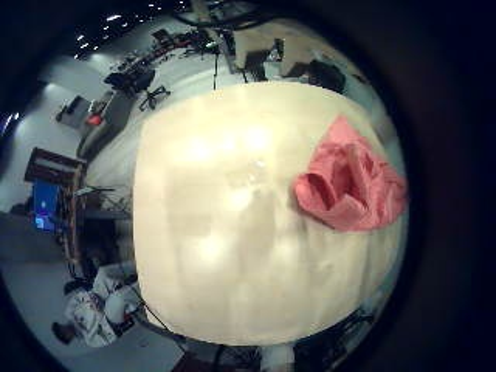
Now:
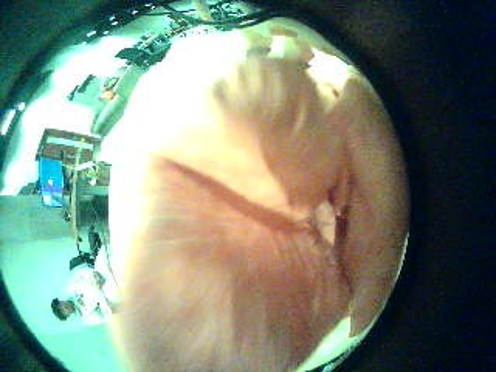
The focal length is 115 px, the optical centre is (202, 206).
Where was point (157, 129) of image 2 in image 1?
[176, 173]
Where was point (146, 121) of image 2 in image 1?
[166, 166]
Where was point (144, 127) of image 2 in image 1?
[165, 170]
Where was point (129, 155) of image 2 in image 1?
[155, 186]
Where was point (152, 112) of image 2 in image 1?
[169, 161]
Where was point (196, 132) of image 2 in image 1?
[198, 178]
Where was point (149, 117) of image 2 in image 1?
[167, 164]
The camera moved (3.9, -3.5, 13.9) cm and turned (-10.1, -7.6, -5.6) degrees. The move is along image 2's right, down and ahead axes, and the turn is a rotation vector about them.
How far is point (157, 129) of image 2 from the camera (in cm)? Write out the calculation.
In image 1: (176, 173)
Lens distortion: too large to triangulate
Estimated depth: about 12.6 cm
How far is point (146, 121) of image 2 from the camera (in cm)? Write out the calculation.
In image 1: (166, 166)
Lens distortion: too large to triangulate
Estimated depth: about 14.0 cm
